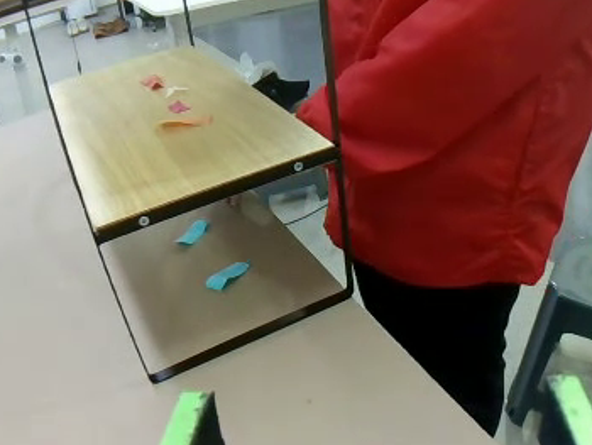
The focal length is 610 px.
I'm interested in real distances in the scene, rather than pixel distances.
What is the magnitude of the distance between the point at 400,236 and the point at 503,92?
0.700 feet

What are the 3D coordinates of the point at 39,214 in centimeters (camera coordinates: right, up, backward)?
(-35.3, 1.1, -78.8)

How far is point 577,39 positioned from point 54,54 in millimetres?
4219

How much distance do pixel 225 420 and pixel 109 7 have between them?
572.9 cm

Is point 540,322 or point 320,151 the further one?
point 540,322

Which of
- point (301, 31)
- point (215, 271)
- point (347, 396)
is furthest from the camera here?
point (301, 31)

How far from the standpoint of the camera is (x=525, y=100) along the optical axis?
19.92 inches

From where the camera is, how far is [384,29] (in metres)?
0.543

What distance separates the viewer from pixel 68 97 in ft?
2.252

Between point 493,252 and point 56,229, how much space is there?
53.6 cm

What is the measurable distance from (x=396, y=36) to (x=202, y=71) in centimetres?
27.8

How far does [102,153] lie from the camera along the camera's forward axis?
536 mm

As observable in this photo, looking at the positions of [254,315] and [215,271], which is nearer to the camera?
[254,315]

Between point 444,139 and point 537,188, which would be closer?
point 444,139

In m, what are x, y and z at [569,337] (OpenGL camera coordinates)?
(0.720, -0.308, -1.483)

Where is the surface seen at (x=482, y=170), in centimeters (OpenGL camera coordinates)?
(17.6, 5.0, -55.7)

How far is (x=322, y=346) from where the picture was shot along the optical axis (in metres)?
0.530

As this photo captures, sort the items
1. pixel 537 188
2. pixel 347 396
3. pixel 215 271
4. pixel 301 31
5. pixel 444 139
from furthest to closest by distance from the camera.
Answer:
pixel 301 31 > pixel 215 271 > pixel 537 188 > pixel 444 139 > pixel 347 396

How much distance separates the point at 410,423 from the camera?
44.7cm

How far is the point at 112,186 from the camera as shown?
47.9 cm

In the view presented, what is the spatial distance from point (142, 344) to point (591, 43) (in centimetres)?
49.9

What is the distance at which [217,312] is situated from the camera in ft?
1.927

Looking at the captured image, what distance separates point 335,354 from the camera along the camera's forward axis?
0.520 meters
